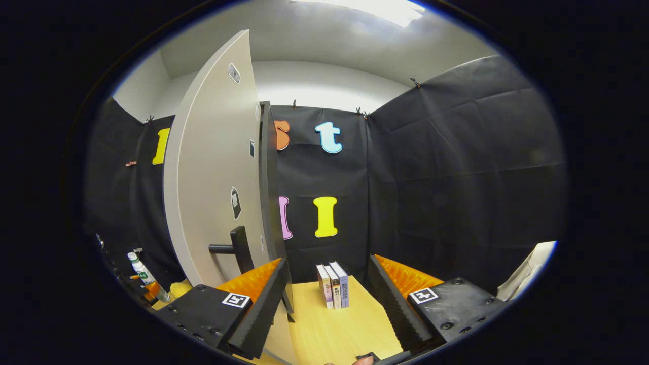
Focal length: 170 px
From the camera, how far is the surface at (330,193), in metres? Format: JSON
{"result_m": 1.040}
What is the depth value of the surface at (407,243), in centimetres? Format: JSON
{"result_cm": 76.7}
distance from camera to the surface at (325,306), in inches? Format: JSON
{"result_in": 21.9}
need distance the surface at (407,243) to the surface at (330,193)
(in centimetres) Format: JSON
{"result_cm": 59.1}
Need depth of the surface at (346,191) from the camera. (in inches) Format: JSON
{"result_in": 42.1}
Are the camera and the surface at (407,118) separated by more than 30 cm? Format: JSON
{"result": true}
